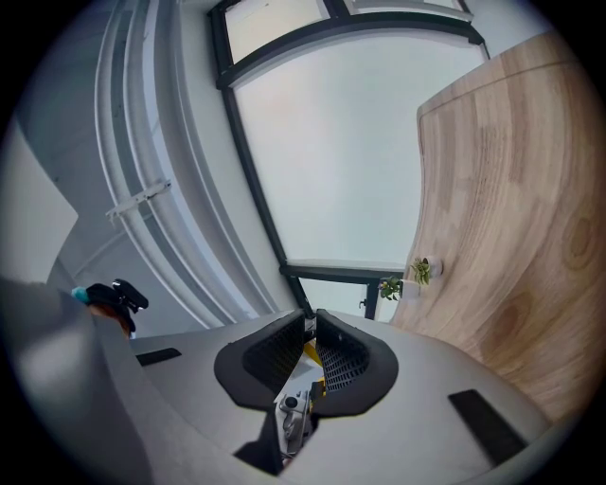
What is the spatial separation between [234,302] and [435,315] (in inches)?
53.13

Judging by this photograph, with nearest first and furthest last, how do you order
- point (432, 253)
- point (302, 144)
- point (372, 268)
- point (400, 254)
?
1. point (432, 253)
2. point (302, 144)
3. point (400, 254)
4. point (372, 268)

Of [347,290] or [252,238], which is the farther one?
[347,290]

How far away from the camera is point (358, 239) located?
1.047 metres

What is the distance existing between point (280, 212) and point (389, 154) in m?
0.871

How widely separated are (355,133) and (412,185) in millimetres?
446

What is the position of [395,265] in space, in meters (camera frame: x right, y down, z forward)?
(0.688, 0.193, 1.056)

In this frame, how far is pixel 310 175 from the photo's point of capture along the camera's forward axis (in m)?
0.894

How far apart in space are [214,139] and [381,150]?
39.86 inches

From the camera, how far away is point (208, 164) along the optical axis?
68.9cm

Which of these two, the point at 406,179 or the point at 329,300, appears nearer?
the point at 406,179

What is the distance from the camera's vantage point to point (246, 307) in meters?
1.269

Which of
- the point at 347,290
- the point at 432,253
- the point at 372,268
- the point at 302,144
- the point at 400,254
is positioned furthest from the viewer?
the point at 347,290

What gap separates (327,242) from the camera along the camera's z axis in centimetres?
116.3

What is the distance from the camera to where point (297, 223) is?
45.21 inches

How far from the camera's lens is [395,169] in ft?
2.296

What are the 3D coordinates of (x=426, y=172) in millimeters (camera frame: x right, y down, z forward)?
(374, -223, 360)

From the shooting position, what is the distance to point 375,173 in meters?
0.756

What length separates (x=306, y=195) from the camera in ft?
3.239

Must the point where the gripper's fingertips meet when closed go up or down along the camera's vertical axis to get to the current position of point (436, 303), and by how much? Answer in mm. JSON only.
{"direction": "down", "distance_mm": 115}

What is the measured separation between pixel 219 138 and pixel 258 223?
27.04 inches

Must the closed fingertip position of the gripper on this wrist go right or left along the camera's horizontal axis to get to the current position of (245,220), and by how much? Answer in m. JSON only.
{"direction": "left", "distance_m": 0.477}

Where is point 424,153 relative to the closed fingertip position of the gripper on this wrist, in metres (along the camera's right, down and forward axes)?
(0.376, -0.338, 0.238)

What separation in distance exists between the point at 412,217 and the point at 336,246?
59.9cm

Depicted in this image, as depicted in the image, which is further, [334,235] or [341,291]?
[341,291]

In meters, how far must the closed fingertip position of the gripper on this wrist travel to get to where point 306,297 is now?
1.675

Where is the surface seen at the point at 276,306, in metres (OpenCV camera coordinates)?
(-0.344, 0.662, 1.374)
